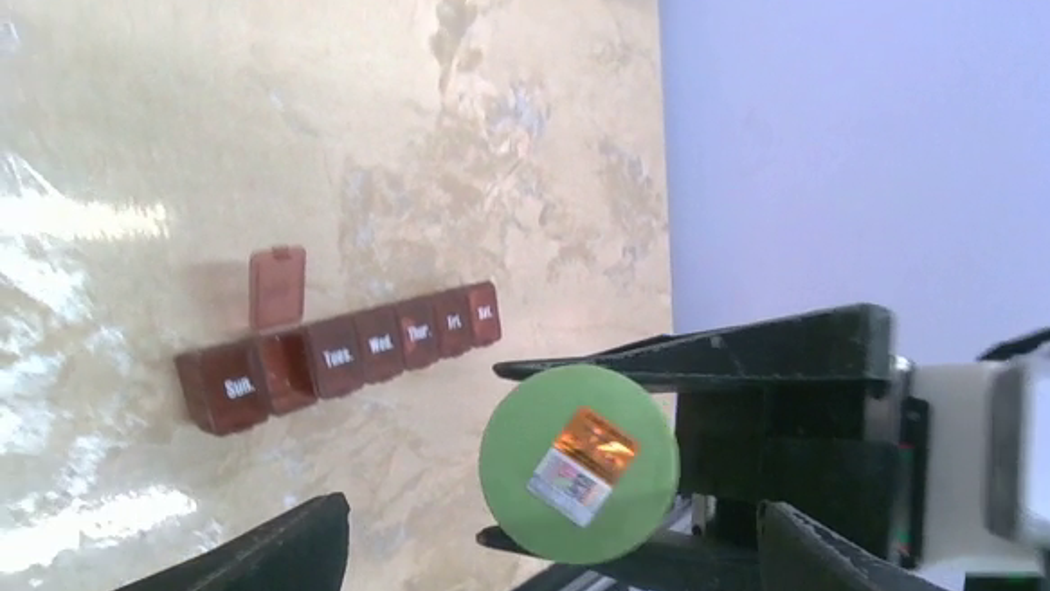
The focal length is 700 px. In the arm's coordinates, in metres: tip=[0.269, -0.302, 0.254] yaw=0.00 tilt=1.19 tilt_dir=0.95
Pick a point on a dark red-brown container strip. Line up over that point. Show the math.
Dark red-brown container strip: pixel (222, 377)
Going straight down, the gripper lands at: (76, 458)
Error right in the picture: about 0.046 m
Error up in the picture: about 0.034 m
Picture right, in the arm's axes = (cos(yaw), sin(yaw)) = (cos(0.00), sin(0.00)) = (1.000, 0.000)
Picture up, in the arm's axes = (-sin(yaw), cos(yaw)) = (0.000, 1.000)
Move = error right * picture right + error up * picture up = 0.046 * (1.000, 0.000) + 0.034 * (0.000, 1.000) = (0.046, 0.034) m
Target = tip + move = (0.269, -0.302) + (0.046, 0.034) = (0.315, -0.268) m
Distance to move = sqrt(0.046^2 + 0.034^2) = 0.057 m
Lined up before the move (within 0.02 m)? 0.057 >= 0.02, so no
